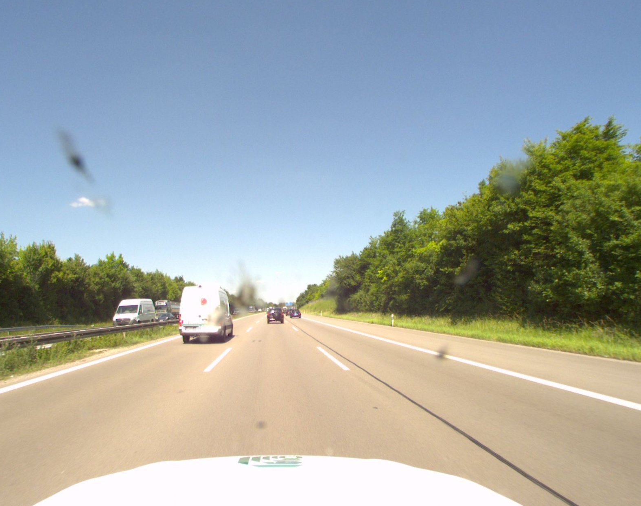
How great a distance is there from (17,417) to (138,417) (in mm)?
1774

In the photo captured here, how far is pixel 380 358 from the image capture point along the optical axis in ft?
39.2

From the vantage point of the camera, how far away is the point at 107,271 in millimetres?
65521

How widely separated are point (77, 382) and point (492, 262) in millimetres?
24624

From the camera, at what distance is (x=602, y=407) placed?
6.21 meters

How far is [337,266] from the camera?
8095 cm

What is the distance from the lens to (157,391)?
6.79m

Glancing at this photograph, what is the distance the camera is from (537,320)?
21.7 metres

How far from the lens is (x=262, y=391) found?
275 inches

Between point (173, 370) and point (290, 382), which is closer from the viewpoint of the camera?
point (290, 382)

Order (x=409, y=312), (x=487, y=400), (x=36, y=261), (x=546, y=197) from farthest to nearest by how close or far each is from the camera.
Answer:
(x=36, y=261) > (x=409, y=312) > (x=546, y=197) > (x=487, y=400)

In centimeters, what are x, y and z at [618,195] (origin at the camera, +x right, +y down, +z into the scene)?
(1099, -196, 1709)

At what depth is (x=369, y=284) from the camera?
5773 centimetres

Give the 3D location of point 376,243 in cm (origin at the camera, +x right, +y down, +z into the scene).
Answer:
(783, -122, 6179)

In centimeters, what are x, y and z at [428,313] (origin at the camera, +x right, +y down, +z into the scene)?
(910, 536, 3572)

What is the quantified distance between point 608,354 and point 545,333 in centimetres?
615

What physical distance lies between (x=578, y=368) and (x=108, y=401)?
10.7 metres

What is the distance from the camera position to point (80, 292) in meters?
55.8

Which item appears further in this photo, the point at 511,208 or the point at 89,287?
the point at 89,287

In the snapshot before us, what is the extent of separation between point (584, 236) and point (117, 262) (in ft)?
241

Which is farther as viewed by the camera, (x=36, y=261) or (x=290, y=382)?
(x=36, y=261)

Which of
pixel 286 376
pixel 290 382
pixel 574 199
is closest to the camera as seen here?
pixel 290 382

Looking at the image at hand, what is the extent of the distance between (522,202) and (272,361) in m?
17.6
